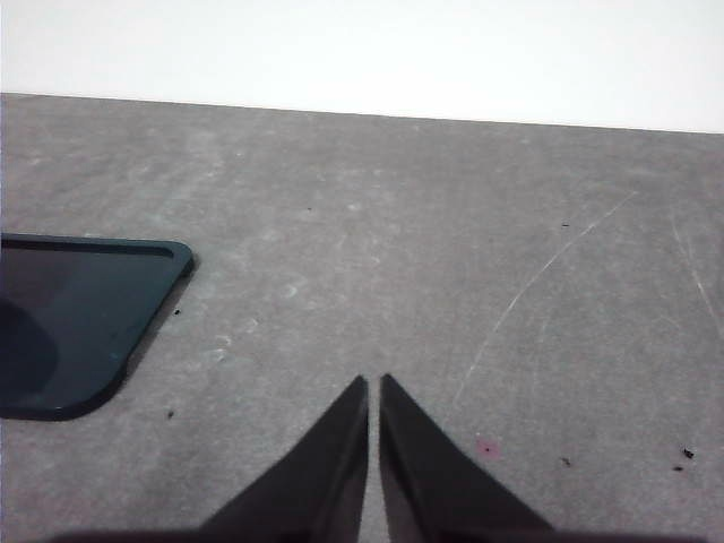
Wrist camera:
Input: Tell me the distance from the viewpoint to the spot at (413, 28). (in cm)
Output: 61.5
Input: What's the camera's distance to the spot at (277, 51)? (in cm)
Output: 64.1
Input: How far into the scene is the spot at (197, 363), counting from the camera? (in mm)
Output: 289
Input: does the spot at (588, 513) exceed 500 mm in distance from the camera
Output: No
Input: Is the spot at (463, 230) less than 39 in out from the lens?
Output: Yes
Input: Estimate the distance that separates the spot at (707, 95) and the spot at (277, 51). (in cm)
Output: 53.5
